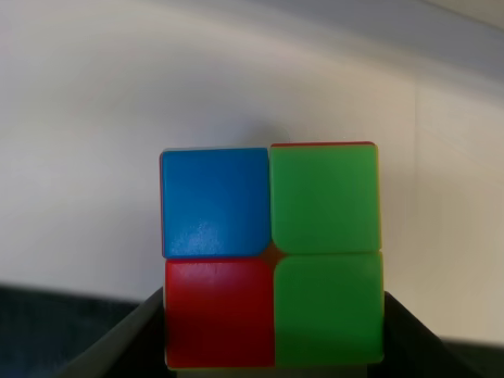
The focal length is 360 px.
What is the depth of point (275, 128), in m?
0.178
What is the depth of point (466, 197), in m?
0.202
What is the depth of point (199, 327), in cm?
7.6
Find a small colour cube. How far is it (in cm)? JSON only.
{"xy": [214, 180], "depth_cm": 7.9}
